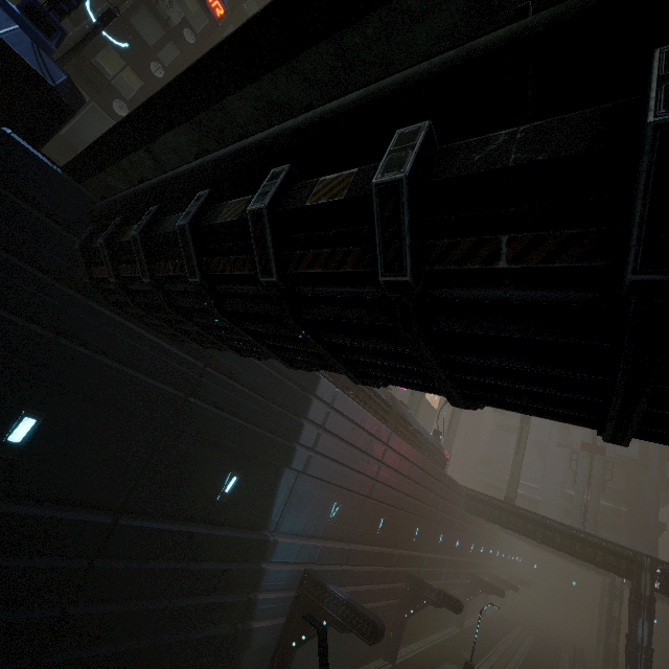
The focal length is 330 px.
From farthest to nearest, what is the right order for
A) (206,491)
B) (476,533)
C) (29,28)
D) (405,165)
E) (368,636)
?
(476,533), (368,636), (206,491), (29,28), (405,165)

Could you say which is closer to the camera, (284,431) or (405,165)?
(405,165)

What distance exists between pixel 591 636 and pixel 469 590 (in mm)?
49348

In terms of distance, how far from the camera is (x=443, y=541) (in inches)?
1120

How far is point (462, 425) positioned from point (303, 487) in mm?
63522

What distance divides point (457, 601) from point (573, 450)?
38.7 metres

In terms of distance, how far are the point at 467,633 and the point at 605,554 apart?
16113mm

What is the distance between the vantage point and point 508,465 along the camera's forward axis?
5478 centimetres

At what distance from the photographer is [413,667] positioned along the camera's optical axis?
21172 millimetres

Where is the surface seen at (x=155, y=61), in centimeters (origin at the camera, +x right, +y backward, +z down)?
(-882, -1645, -1345)

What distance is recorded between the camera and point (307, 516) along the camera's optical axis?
13.9 m

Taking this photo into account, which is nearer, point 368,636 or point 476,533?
point 368,636

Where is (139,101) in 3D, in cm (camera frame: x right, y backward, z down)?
(-938, -1609, -1119)

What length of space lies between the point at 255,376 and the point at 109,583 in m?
6.05

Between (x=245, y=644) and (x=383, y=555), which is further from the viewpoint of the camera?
(x=383, y=555)

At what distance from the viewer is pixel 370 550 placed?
1802cm

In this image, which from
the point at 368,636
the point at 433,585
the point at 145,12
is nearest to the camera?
the point at 368,636

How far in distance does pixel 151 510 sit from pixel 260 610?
21.5 ft

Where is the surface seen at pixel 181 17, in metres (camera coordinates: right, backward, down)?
(-7.71, -16.84, -15.98)

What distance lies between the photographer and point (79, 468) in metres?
7.45

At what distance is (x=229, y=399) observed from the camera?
1007 cm

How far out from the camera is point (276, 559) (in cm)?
1235

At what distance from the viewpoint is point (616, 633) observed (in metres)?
36.0
